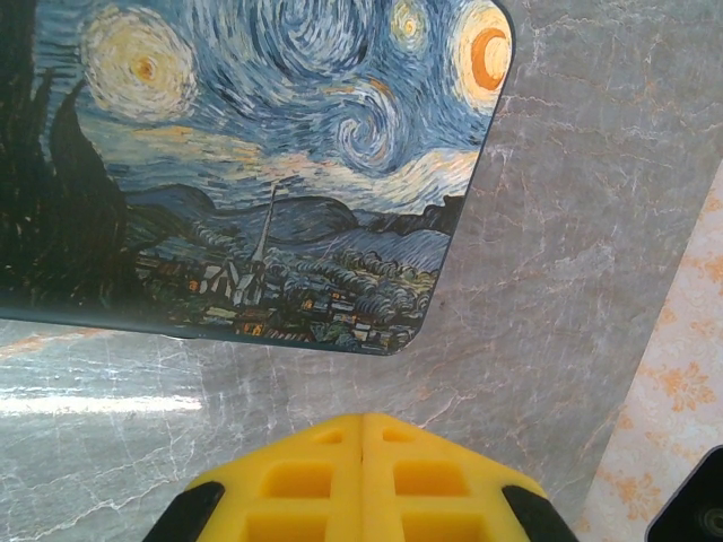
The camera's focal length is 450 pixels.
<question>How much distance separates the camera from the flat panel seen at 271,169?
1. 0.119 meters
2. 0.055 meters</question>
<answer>1</answer>
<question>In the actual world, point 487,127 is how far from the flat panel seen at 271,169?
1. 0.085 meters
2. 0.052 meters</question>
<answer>1</answer>
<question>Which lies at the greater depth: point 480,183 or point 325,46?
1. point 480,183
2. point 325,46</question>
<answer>1</answer>
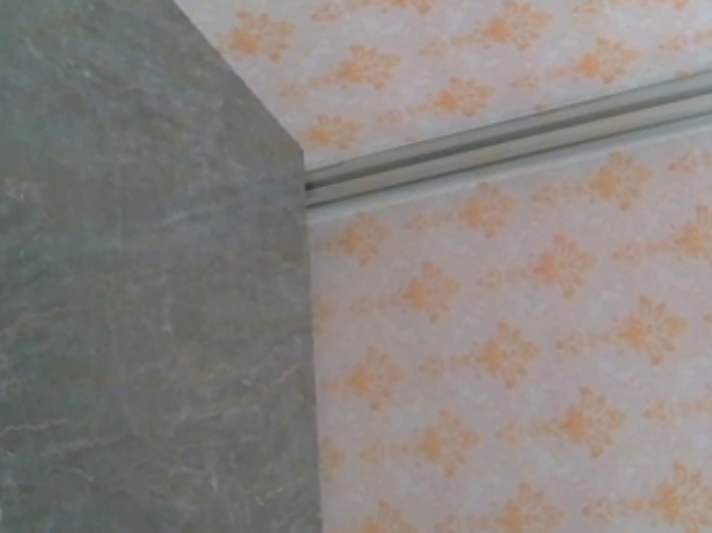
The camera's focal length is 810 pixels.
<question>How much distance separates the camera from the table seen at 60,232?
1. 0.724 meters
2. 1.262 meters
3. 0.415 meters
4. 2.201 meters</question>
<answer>3</answer>
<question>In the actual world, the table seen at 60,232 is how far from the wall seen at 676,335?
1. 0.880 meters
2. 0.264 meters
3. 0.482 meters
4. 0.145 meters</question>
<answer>3</answer>
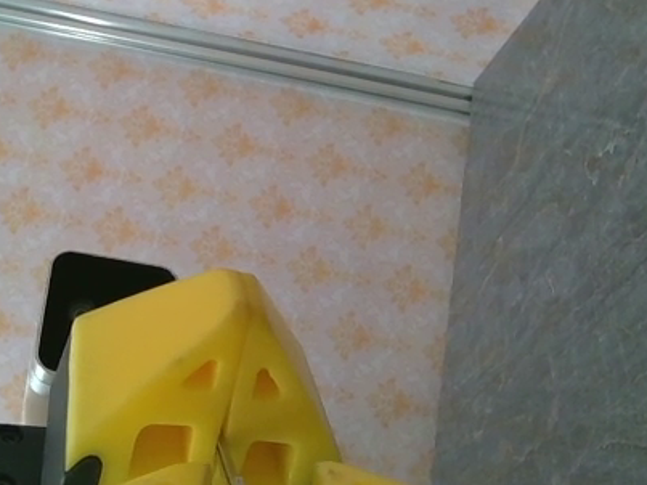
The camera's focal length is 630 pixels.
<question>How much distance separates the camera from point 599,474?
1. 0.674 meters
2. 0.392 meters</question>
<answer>2</answer>
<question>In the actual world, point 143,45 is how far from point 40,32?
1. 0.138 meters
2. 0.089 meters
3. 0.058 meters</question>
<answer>1</answer>
